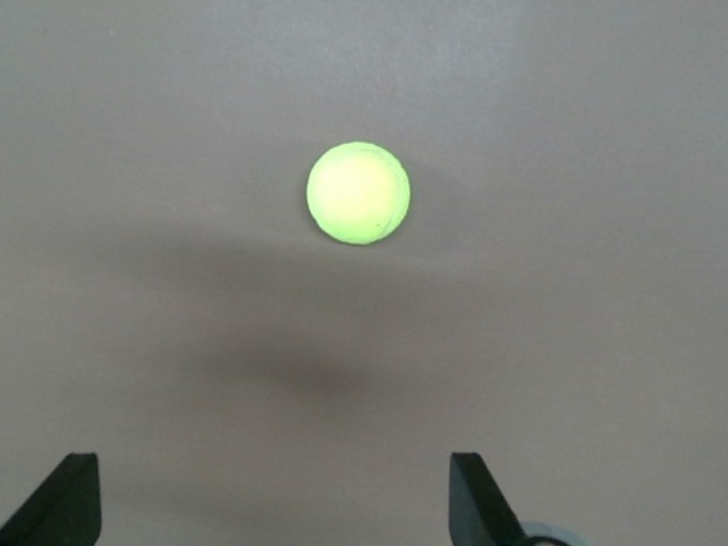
Operator: To grasp the tennis ball, what opening width is needed in centimetres?
Robot: 6.6
Operator: Find the depth of the tennis ball. In centimetres, please.
Robot: 37.7
